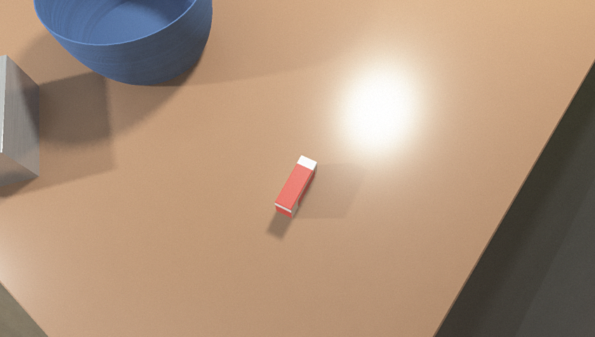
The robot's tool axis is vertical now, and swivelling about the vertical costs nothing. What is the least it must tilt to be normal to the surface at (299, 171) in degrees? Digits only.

0

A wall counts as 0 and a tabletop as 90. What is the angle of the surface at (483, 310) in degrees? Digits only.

0

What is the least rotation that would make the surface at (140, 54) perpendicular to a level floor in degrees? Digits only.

3

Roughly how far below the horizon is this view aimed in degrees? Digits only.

65

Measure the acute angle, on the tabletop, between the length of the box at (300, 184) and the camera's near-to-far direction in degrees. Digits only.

30

